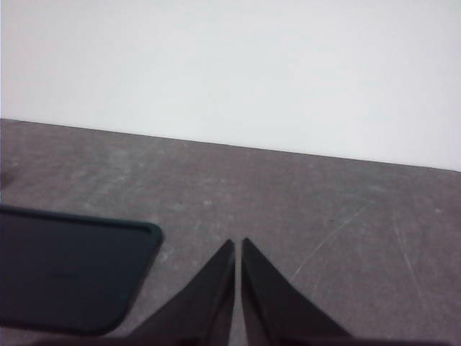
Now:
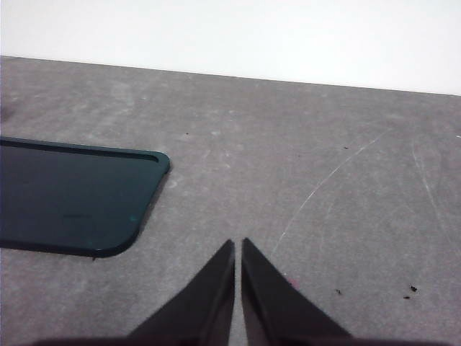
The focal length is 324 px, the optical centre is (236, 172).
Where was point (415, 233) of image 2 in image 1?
[397, 314]
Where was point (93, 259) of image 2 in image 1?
[81, 337]
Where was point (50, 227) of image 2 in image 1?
[41, 303]
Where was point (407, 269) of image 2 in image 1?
out of view
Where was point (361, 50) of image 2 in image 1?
[344, 125]
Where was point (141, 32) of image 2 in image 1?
[142, 103]
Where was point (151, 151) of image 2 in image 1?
[144, 222]
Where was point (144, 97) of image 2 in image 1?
[141, 164]
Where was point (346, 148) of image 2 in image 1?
[331, 220]
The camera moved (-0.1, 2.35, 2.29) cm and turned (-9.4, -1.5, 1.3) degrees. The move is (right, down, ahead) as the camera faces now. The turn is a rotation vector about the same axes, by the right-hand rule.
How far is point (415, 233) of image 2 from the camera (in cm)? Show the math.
Match in image 1: (397, 314)
Lens distortion: small
With the camera's turn undone = (397, 314) rotated by (9.4, 1.5, -1.3) degrees = (401, 252)
Parallax in y = 252 − 233 = 19 px
Pixels from centre = 252 − 172 = 80 px
Depth = (focal length × move down − pixels from centre × move ahead) ÷ parallax = (324 × 2.35 − 80 × 2.29) ÷ 19 = (761.4 − 183.2) ÷ 19 = 578.2 ÷ 19 = 30.4 cm
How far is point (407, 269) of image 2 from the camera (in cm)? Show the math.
Match in image 1: out of view, so can't triangulate
Depth by eye ≈ 27.5 cm
